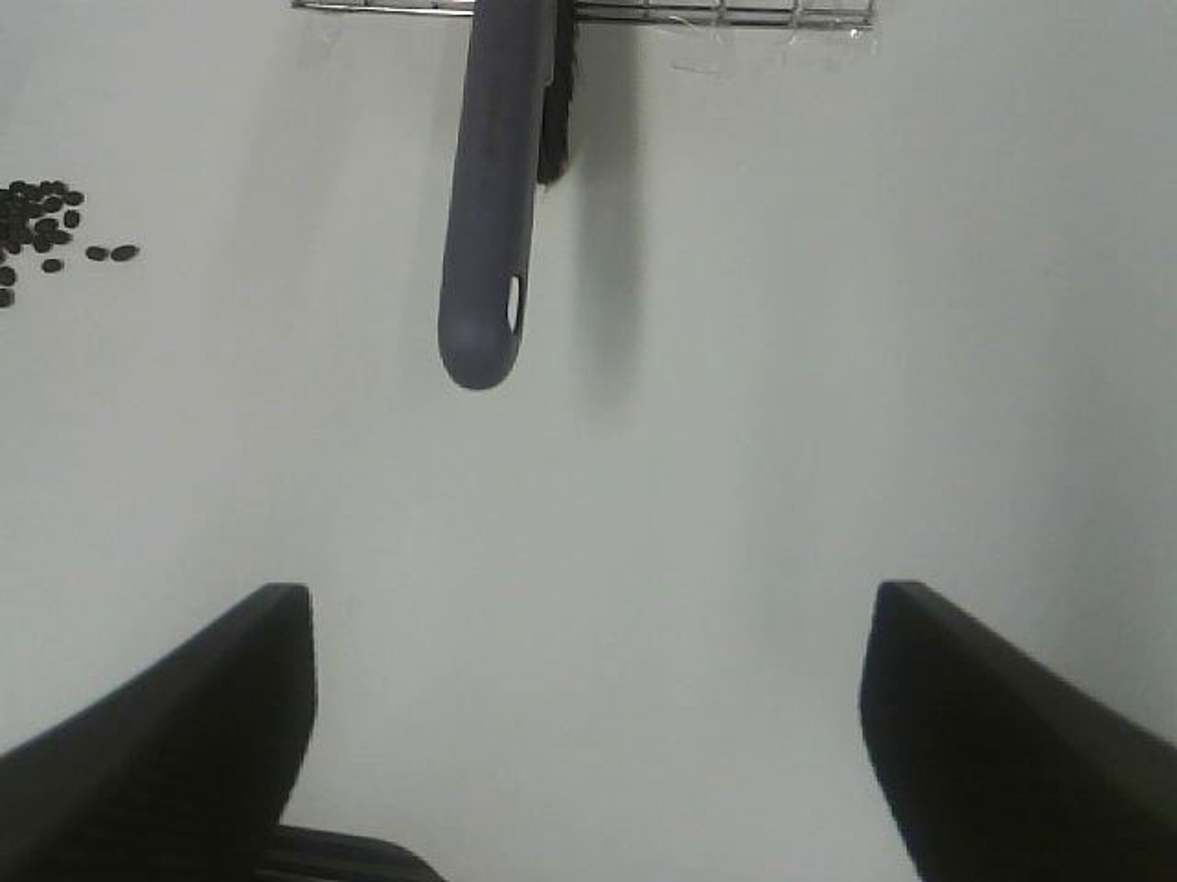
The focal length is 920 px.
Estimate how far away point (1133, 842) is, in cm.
6.7
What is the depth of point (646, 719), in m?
0.416
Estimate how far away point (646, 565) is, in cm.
42.7
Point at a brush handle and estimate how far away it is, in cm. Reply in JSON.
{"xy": [512, 35], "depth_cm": 33.9}
